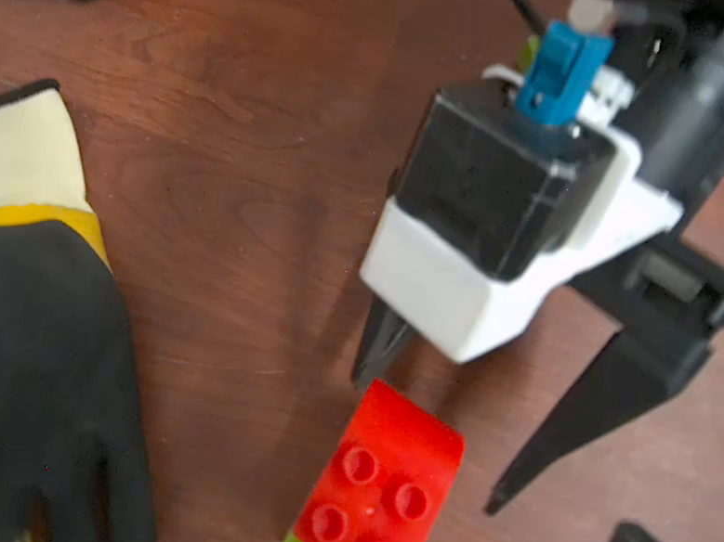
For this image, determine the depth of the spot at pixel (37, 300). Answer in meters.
The depth is 0.267 m.

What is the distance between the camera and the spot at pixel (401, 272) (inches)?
The camera is 6.9 in from the spot at pixel (401, 272).

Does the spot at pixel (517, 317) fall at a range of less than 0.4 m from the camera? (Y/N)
Y

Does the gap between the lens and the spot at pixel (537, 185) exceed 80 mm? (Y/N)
Y

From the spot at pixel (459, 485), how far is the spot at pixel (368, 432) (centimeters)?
Around 7.5 cm.

